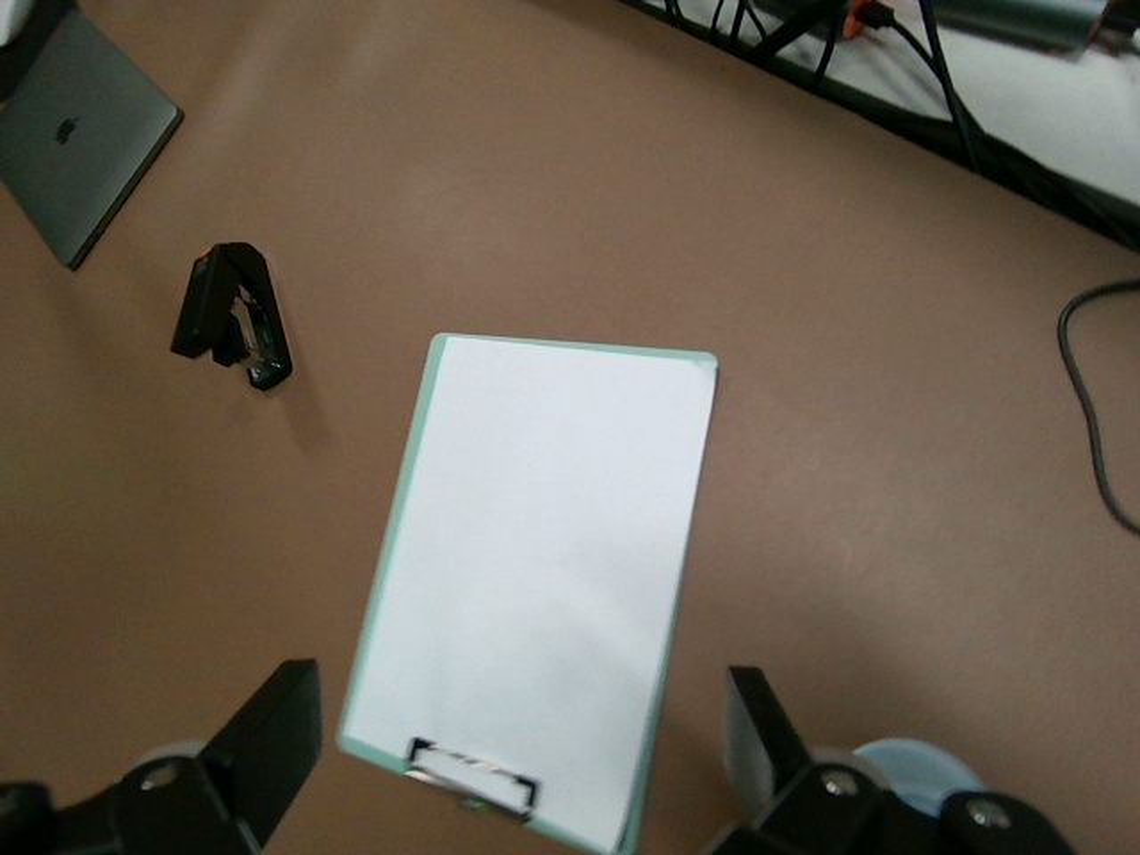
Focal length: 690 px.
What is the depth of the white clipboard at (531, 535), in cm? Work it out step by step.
True size ≈ 30.2 cm
Edges: (485, 802), (565, 342)
Size in pixels = √((565 − 485)² + (802 − 342)²) = 467 px
Depth = focal length × true size / size in pixels = 690 × 30.2 / 467 = 44.6 cm
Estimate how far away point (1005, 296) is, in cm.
37.9
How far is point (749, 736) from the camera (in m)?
0.128
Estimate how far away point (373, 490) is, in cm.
52.1
